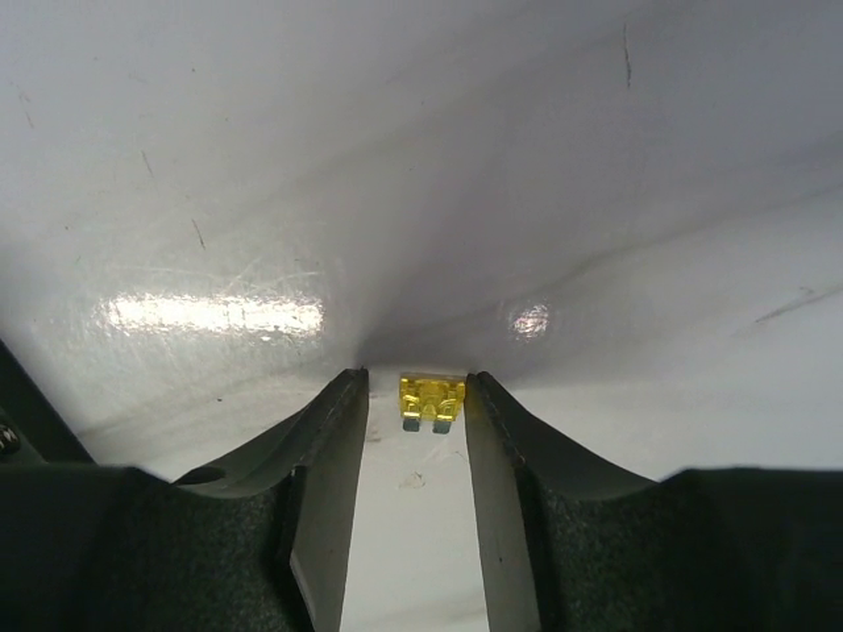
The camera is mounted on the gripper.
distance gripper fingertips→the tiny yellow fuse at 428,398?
about 0.8 cm
